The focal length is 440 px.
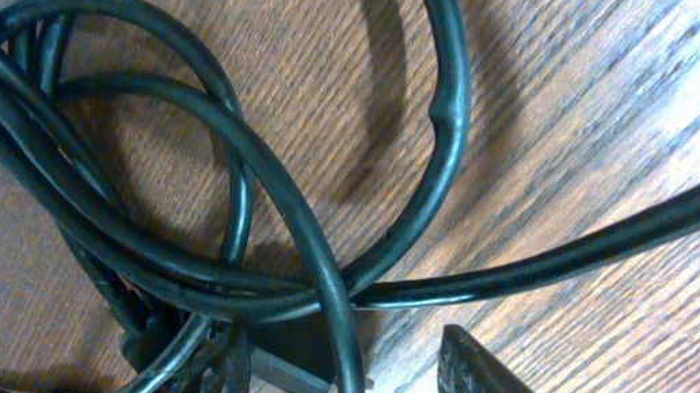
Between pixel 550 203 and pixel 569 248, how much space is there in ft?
0.048

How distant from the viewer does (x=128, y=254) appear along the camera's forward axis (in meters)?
0.107

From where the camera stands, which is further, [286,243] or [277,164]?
[286,243]

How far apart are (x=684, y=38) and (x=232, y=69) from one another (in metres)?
0.099

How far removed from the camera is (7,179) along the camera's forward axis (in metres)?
0.138

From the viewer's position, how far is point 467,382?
0.241 ft

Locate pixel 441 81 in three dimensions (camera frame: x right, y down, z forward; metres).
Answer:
(0.018, -0.023, 0.087)

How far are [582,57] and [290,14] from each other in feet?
0.214

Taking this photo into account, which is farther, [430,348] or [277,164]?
[430,348]

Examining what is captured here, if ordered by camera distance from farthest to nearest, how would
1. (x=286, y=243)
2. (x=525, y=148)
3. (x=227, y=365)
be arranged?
(x=286, y=243) > (x=525, y=148) > (x=227, y=365)

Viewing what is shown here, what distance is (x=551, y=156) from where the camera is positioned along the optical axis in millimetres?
98

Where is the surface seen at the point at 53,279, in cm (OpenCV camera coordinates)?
(-9.9, 2.8, 14.5)

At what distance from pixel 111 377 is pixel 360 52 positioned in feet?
0.446

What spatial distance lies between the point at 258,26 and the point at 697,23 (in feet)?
0.305

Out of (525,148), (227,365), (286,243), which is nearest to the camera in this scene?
(227,365)

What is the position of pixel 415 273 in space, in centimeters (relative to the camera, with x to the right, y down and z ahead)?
(1.7, 2.0, 11.3)

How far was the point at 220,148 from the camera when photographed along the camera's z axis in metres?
0.117

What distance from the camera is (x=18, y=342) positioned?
0.158 m

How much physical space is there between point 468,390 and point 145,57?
0.354 ft

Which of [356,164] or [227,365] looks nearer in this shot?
[227,365]

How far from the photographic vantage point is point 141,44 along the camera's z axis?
4.43 inches

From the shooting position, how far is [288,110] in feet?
0.360

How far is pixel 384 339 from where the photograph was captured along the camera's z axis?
0.395 feet
